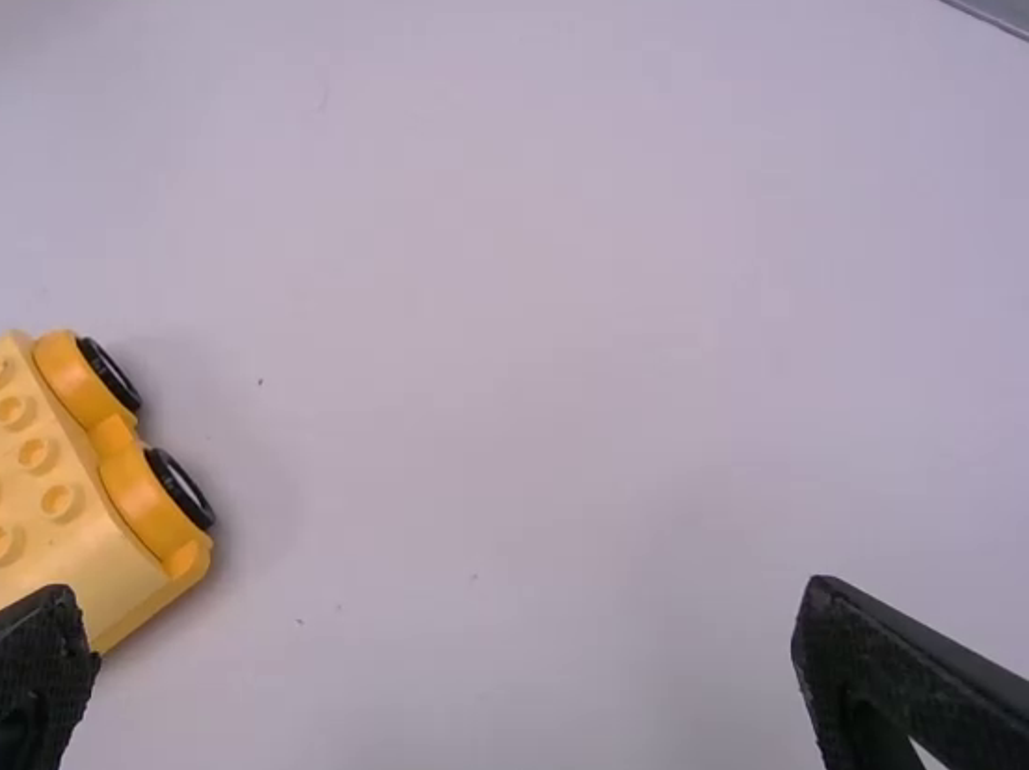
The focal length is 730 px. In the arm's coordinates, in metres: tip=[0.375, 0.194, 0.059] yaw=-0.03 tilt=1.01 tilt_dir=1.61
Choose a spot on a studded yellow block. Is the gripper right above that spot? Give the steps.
Studded yellow block: at (21, 454)
Where the gripper would land: (486, 707)
Gap right in the picture ≈ -0.111 m
Gap up in the picture ≈ 0.054 m
Picture right, in the arm's axes = (cos(yaw), sin(yaw)) = (cos(-0.03), sin(-0.03)) = (1.000, -0.030)
Picture up, in the arm's axes = (-sin(yaw), cos(yaw)) = (0.030, 1.000)
Move = gap right * picture right + gap up * picture up = -0.111 * (1.000, -0.030) + 0.054 * (0.030, 1.000) = (-0.109, 0.057) m
New position = tip + move = (0.375, 0.194) + (-0.109, 0.057) = (0.266, 0.251) m
Length of the move = sqrt((-0.109)^2 + 0.057^2) = 0.123 m
Lined up (within 0.02 m)? 0.123 >= 0.02, so no
